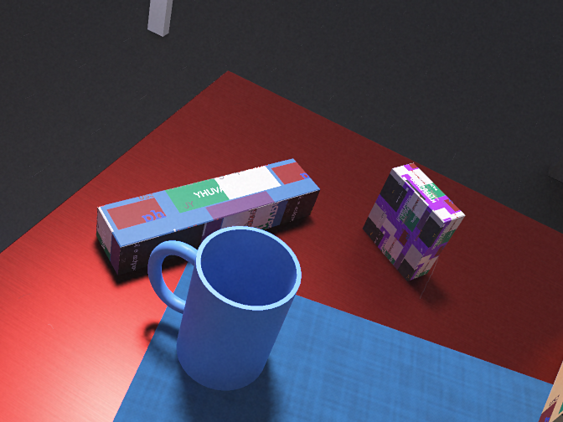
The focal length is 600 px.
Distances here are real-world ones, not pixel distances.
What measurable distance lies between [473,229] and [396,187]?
146mm

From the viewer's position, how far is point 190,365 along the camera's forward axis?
43.2cm

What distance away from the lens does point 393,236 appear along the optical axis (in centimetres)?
56.4

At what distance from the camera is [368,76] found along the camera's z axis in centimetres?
210.3

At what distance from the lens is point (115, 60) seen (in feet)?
5.90

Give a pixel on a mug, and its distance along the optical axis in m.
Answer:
(219, 324), 0.385 m

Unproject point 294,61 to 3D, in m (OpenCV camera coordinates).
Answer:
(0.044, -0.510, 2.053)

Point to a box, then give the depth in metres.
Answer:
[203, 211], 0.511 metres

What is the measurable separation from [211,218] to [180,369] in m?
0.13

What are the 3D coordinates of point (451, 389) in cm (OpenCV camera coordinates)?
(13.8, 14.5, 49.0)

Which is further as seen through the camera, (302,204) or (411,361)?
(302,204)

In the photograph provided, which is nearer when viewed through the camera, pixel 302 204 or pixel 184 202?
pixel 184 202

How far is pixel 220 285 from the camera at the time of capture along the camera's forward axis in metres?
0.46

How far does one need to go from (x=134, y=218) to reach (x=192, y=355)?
128 mm

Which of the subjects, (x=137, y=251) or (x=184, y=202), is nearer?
(x=137, y=251)

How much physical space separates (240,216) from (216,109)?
0.20 metres

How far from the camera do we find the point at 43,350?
1.398 ft

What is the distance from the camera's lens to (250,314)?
37.3 centimetres

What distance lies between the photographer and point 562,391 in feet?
1.58
